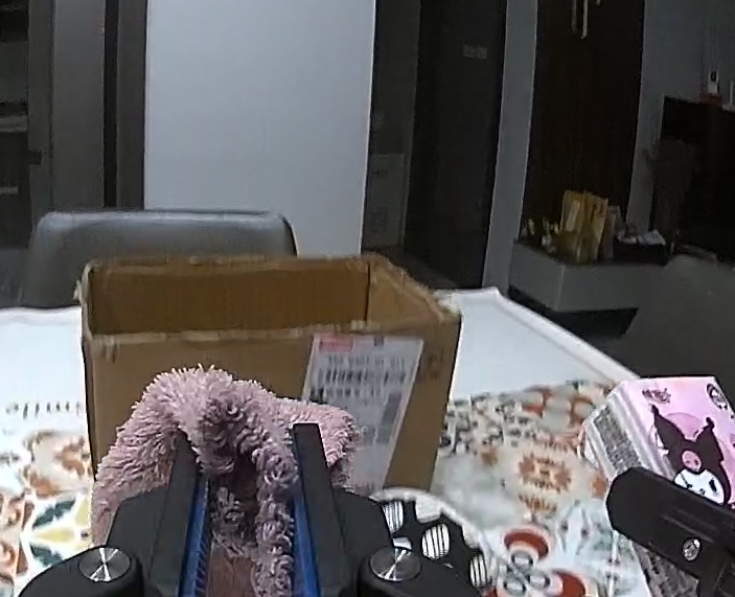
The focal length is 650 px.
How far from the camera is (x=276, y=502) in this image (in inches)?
4.24

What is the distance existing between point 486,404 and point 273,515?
537 millimetres

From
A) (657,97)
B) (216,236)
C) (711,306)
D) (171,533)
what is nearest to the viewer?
(171,533)

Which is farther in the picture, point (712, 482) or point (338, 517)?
point (712, 482)

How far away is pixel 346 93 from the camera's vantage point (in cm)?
160.5

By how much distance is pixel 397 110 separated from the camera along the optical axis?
3.800 m

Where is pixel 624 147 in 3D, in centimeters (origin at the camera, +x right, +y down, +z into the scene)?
(128.0, -70.9, 291.4)

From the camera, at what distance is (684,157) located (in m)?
2.795

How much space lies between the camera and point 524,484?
496mm

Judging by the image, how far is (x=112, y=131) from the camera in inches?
57.29

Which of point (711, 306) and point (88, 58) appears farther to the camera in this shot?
point (88, 58)

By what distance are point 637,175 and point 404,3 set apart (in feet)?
5.597

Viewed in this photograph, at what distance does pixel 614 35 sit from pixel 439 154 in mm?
1242

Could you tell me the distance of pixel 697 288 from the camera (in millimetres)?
738

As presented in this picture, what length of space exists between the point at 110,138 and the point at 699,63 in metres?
2.977

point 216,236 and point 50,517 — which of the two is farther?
point 216,236

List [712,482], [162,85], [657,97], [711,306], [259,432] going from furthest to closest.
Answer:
1. [657,97]
2. [162,85]
3. [711,306]
4. [712,482]
5. [259,432]

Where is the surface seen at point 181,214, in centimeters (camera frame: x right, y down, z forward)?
(-25.0, -11.4, 84.0)

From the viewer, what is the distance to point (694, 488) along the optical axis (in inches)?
6.02

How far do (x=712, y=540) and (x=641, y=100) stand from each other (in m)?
3.198

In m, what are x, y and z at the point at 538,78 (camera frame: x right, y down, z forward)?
(0.779, -0.941, 2.643)

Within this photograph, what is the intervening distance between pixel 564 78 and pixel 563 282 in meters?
0.917

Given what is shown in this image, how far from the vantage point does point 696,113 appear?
9.365ft
